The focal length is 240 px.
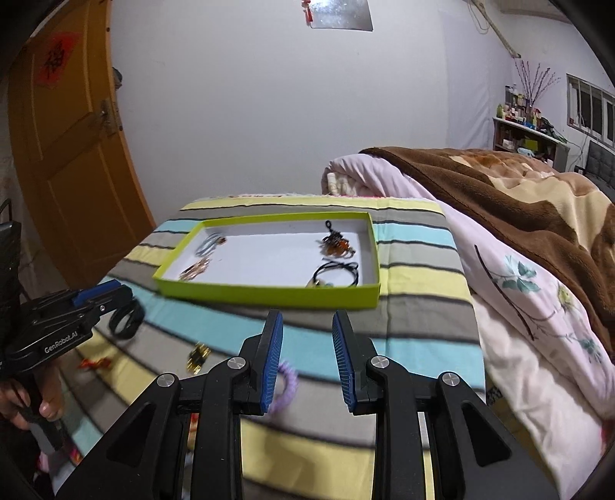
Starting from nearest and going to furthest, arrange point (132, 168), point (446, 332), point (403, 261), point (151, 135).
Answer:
point (446, 332)
point (403, 261)
point (132, 168)
point (151, 135)

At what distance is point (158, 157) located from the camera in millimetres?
1090

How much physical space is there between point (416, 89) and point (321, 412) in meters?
1.766

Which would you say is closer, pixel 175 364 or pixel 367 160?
pixel 175 364

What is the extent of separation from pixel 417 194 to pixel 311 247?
33.0 centimetres

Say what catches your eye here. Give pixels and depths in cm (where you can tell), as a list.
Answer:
- orange door (69, 162)
- black band (125, 323)
- gold clip (198, 356): 20.2 cm
- purple hair tie (286, 381)
- amber pendant (336, 242): 30.3 cm
- lime-green tray (269, 296): 24.2 cm

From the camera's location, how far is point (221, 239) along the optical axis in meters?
0.374

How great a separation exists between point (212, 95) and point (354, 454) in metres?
1.434

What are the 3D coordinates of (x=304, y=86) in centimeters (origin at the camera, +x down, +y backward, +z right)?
(-95.6, -106.4, -0.7)

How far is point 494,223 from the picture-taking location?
1.362 feet

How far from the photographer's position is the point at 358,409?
0.065 m

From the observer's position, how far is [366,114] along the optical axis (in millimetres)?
1226

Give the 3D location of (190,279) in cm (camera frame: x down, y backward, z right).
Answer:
(2.9, -30.5, -16.2)

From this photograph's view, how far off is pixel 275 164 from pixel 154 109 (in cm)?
81.4

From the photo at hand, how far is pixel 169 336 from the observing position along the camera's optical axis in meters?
0.232

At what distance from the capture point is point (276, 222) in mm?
364

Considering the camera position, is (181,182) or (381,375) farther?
(181,182)

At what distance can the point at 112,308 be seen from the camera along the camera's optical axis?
15.7 cm
